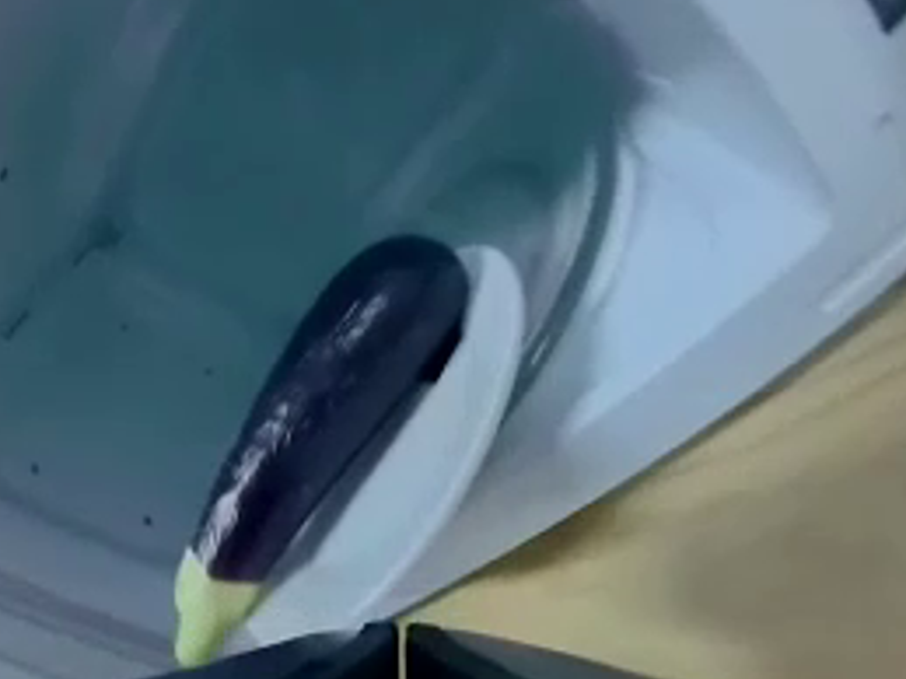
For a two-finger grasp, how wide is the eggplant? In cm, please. 3.5 centimetres
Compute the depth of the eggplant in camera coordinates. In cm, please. 15.5 centimetres
